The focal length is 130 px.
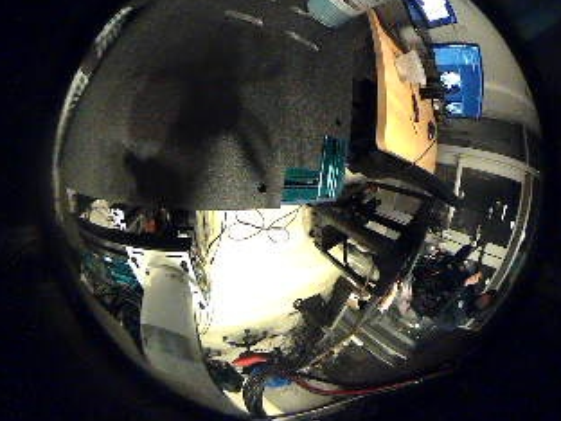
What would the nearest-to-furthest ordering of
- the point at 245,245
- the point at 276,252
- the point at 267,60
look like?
the point at 267,60
the point at 245,245
the point at 276,252

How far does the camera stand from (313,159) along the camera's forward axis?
5.84 inches

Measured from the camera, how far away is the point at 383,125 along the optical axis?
202mm

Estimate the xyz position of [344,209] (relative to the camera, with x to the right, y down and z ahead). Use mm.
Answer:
(545, 10, 1098)

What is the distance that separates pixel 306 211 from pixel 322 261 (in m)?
0.883

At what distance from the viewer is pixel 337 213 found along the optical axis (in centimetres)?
84.9

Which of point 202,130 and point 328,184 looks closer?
point 202,130

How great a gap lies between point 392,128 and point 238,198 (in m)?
0.367

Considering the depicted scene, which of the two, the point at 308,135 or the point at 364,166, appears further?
the point at 364,166

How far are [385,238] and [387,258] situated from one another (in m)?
0.130

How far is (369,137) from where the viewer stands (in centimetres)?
47.6

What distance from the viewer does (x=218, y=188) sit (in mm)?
121

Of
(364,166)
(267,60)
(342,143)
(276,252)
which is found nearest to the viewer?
(267,60)

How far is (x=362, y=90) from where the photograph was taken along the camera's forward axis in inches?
18.56

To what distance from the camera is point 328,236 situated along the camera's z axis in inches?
42.92

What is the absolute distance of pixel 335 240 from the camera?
116.0 cm

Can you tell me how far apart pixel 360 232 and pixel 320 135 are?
663 mm

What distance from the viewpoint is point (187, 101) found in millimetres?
79

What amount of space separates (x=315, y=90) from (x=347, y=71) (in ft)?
0.284

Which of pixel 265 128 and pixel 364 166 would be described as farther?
pixel 364 166

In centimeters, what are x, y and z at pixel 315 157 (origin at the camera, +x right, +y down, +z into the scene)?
(4.1, -6.2, 14.8)

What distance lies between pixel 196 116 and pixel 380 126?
1.115 feet

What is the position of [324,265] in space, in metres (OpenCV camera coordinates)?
(0.580, 0.781, 1.803)
